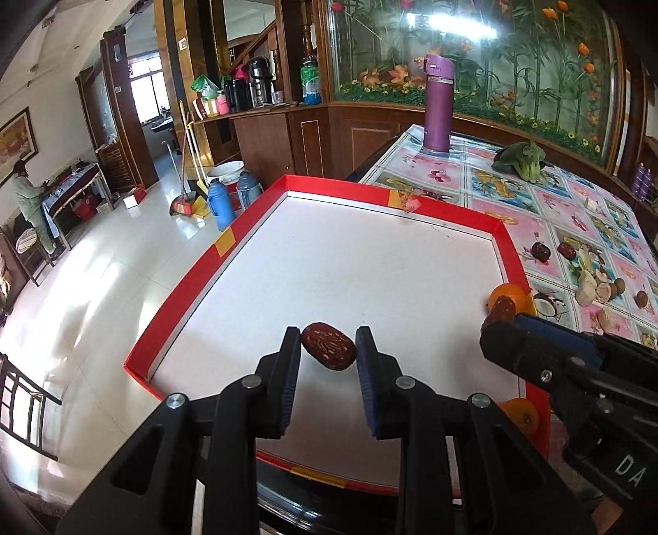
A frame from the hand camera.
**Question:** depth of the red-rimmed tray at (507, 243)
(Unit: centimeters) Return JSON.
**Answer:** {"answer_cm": 20.9}

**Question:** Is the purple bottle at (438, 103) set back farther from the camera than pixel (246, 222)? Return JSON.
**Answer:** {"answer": true}

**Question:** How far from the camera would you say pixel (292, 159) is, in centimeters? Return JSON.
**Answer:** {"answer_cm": 140.8}

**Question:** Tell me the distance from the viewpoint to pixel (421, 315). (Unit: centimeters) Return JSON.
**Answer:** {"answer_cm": 17.6}

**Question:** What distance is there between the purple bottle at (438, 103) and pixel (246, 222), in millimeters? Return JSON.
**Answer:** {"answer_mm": 470}

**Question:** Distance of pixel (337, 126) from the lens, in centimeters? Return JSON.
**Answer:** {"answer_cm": 130.6}

